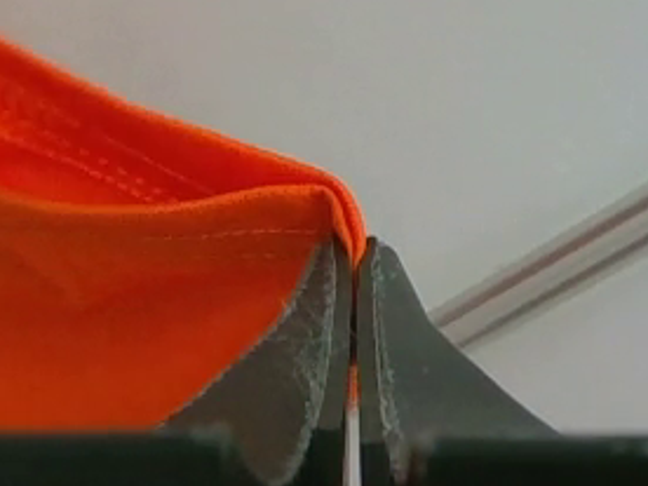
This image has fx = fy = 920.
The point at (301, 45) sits 0.507 m from the camera.
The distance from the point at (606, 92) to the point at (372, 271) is 0.443 m.
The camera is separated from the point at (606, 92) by 0.531 m.
